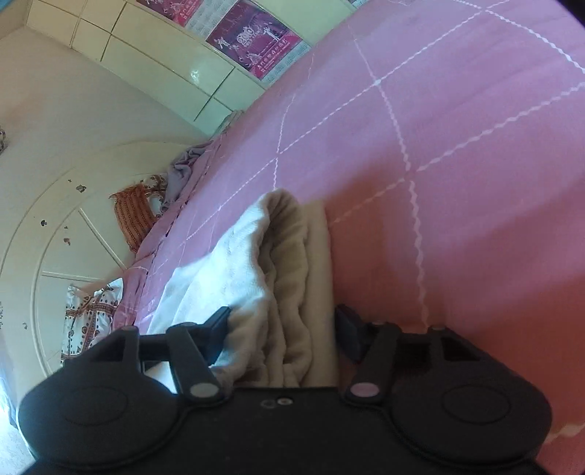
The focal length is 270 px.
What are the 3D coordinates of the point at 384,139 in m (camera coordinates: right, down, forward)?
(0.069, -0.080, 0.176)

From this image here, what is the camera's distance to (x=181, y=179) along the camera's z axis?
1148mm

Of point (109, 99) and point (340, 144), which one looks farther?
point (109, 99)

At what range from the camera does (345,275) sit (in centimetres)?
14.4

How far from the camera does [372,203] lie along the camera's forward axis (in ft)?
0.52

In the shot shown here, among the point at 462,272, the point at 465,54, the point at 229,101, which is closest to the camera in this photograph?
the point at 462,272

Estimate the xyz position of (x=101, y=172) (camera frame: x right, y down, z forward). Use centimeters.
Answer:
(-98.0, -41.1, 115.6)

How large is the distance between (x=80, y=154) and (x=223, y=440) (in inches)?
63.86

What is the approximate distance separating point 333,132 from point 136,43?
1875 mm

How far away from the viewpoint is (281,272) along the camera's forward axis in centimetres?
14.9

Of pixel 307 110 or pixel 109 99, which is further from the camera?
pixel 109 99

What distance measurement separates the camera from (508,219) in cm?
8.3

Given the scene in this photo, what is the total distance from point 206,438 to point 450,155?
158mm

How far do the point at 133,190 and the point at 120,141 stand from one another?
46.0 centimetres

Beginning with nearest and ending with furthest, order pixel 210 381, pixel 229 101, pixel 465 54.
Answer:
pixel 210 381 → pixel 465 54 → pixel 229 101

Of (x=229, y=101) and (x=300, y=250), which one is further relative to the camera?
(x=229, y=101)

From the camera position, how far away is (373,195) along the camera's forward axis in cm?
16.0

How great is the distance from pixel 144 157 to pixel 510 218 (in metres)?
1.67

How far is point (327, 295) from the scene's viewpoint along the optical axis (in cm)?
13.5

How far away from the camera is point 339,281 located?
0.14m

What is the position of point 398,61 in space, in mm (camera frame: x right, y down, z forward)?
(111, -190, 210)

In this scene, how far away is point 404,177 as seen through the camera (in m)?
0.14

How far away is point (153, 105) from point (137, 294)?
146.0 cm
